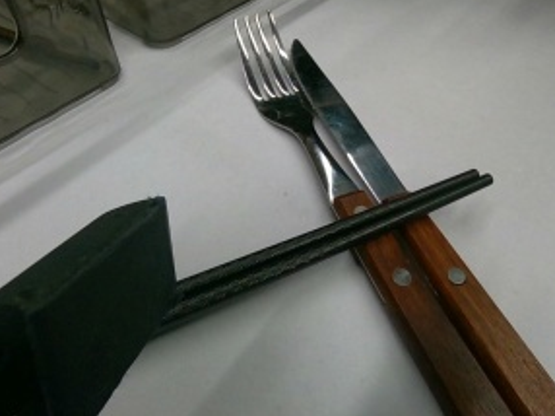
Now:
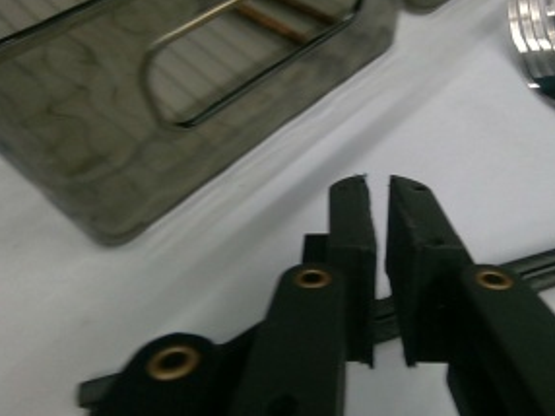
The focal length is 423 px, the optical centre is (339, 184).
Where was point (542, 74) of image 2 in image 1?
[264, 97]
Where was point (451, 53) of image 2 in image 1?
[183, 83]
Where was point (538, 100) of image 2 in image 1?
[262, 122]
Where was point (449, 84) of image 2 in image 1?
[171, 113]
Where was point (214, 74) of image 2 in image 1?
out of view
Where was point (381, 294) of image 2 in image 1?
hidden
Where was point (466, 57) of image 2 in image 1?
[198, 86]
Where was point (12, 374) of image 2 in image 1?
out of view
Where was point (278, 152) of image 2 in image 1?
out of view
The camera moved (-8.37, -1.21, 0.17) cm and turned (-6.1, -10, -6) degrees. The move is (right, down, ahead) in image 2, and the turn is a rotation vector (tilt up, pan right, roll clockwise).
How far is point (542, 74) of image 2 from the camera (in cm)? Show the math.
In image 1: (264, 97)
Lens distortion: small
With the camera's turn undone = (264, 97) rotated by (6.1, 10, 6) degrees = (349, 47)
Disparity in x = 349 - 542 = -193 px
Pixels from centre = 349 - 339 = 10 px
Depth = (focal length * move right - pixels from centre * move ahead) / disparity = (423 * (-8.37) - 10 * 0.17) / (-193) = (-3540.51 - 1.7) / (-193) = -3542.21 / (-193) = 18.4 cm
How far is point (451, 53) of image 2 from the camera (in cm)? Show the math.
In image 1: (183, 83)
Lens distortion: small
With the camera's turn undone = (183, 83) rotated by (6.1, 10, 6) degrees = (272, 28)
Disparity in x = 272 - 451 = -179 px
Pixels from centre = 272 - 339 = -67 px
Depth = (focal length * move right - pixels from centre * move ahead) / disparity = (423 * (-8.37) - (-67) * 0.17) / (-179) = (-3540.51 - (-11.39)) / (-179) = -3529.12 / (-179) = 19.7 cm
